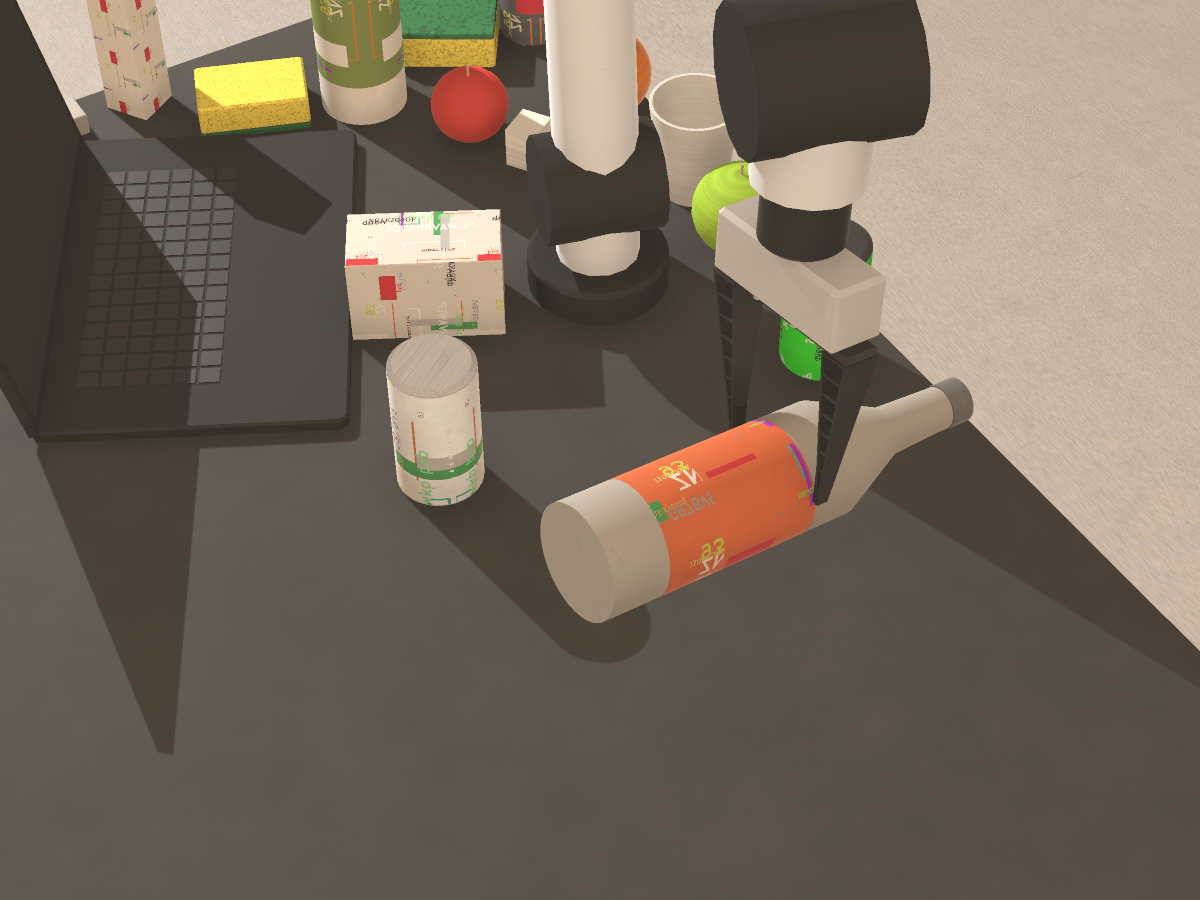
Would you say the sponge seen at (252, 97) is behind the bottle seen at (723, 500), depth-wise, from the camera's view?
Yes.

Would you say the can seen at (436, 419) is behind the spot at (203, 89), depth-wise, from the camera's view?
No.

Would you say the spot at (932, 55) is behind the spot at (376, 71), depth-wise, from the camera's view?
Yes.

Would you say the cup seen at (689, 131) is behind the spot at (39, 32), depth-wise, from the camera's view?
No.

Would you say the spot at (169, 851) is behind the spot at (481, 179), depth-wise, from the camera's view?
No.

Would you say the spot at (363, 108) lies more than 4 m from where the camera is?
No.

